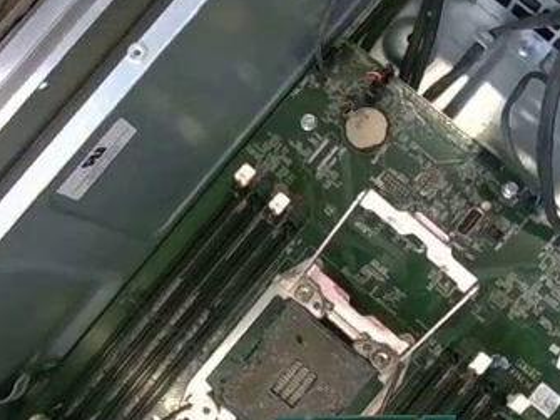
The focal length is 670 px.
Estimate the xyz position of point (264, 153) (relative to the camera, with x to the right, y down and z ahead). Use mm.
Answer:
(-7, -27, 322)

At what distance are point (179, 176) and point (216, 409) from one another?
108 millimetres

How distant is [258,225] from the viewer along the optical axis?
314mm

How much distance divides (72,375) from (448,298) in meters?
0.180

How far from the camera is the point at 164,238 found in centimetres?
32.0

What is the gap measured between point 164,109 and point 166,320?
12.5cm

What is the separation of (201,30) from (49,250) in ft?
0.303

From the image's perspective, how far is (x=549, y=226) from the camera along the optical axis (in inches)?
11.99

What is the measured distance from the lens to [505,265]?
11.97 inches

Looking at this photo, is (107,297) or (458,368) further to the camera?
(107,297)

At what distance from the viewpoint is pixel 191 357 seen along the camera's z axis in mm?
310

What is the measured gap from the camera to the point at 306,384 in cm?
30.2

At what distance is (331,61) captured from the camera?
0.324 meters

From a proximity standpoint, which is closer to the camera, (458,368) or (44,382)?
(458,368)

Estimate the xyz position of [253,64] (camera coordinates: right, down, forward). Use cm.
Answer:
(-1.0, -5.6, 26.1)

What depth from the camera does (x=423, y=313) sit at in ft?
0.998

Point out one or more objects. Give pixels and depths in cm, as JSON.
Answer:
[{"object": "cover", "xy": [423, 233], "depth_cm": 30.7}]
